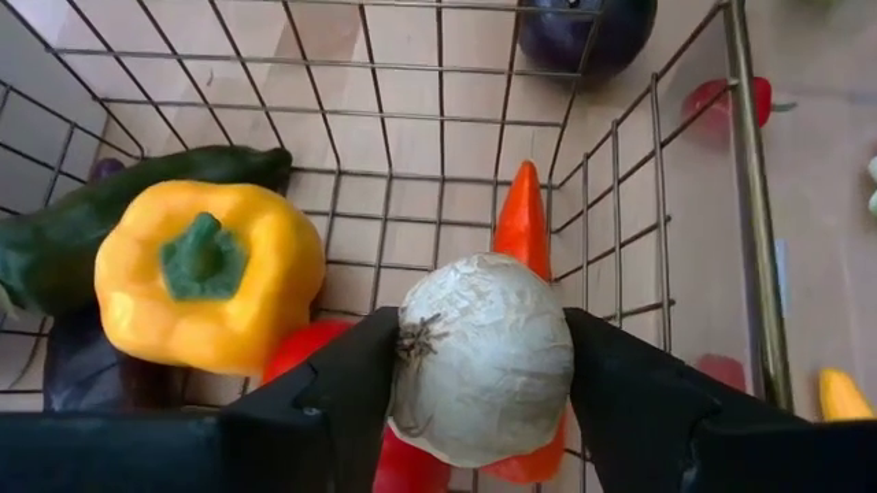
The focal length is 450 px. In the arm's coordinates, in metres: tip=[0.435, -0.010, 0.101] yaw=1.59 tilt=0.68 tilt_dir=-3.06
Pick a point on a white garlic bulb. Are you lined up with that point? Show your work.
White garlic bulb: at (480, 359)
Spot straight below the gripper: (483, 328)
Gap right in the picture ≈ -0.001 m
Gap up in the picture ≈ -0.010 m
Picture right, in the arm's axes = (cos(yaw), sin(yaw)) = (cos(1.59), sin(1.59)) = (-0.019, 1.000)
Picture up, in the arm's axes = (-sin(yaw), cos(yaw)) = (-1.000, -0.019)
Move = gap right × picture right + gap up × picture up = -0.001 × (-0.019, 1.000) + (-0.010) × (-1.000, -0.019) = (0.010, -0.001) m
Goal = tip + move = (0.435, -0.010) + (0.010, -0.001) = (0.445, -0.011) m
Length of the move = √(0.010² + (-0.001)²) = 0.010 m
Lined up (within 0.02 m)? 0.010 < 0.02, so yes
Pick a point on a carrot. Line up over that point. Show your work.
Carrot: at (521, 226)
Spot straight below the gripper: (483, 328)
Gap right in the picture ≈ 0.020 m
Gap up in the picture ≈ 0.055 m
Picture right, in the arm's axes = (cos(yaw), sin(yaw)) = (cos(1.59), sin(1.59)) = (-0.019, 1.000)
Picture up, in the arm's axes = (-sin(yaw), cos(yaw)) = (-1.000, -0.019)
Move = gap right × picture right + gap up × picture up = 0.020 × (-0.019, 1.000) + 0.055 × (-1.000, -0.019) = (-0.055, 0.019) m
Goal = tip + move = (0.435, -0.010) + (-0.055, 0.019) = (0.380, 0.009) m
Length of the move = √((-0.055)² + 0.019²) = 0.058 m
Lined up already (within 0.02 m)? 0.058 ≥ 0.02, so no
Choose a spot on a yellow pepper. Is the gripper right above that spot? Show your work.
Yellow pepper: at (207, 275)
Spot straight below the gripper: (483, 328)
Gap right in the picture ≈ -0.094 m
Gap up in the picture ≈ 0.024 m
Picture right, in the arm's axes = (cos(yaw), sin(yaw)) = (cos(1.59), sin(1.59)) = (-0.019, 1.000)
Picture up, in the arm's axes = (-sin(yaw), cos(yaw)) = (-1.000, -0.019)
Move = gap right × picture right + gap up × picture up = -0.094 × (-0.019, 1.000) + 0.024 × (-1.000, -0.019) = (-0.022, -0.094) m
Goal = tip + move = (0.435, -0.010) + (-0.022, -0.094) = (0.413, -0.104) m
Length of the move = √((-0.022)² + (-0.094)²) = 0.097 m
Lined up (within 0.02 m)? 0.097 ≥ 0.02, so no
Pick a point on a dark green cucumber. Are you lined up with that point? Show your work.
Dark green cucumber: at (82, 226)
Spot straight below the gripper: (483, 328)
Gap right in the picture ≈ -0.152 m
Gap up in the picture ≈ 0.047 m
Picture right, in the arm's axes = (cos(yaw), sin(yaw)) = (cos(1.59), sin(1.59)) = (-0.019, 1.000)
Picture up, in the arm's axes = (-sin(yaw), cos(yaw)) = (-1.000, -0.019)
Move = gap right × picture right + gap up × picture up = -0.152 × (-0.019, 1.000) + 0.047 × (-1.000, -0.019) = (-0.044, -0.153) m
Goal = tip + move = (0.435, -0.010) + (-0.044, -0.153) = (0.391, -0.163) m
Length of the move = √((-0.044)² + (-0.153)²) = 0.159 m
Lined up (within 0.02 m)? 0.159 ≥ 0.02, so no
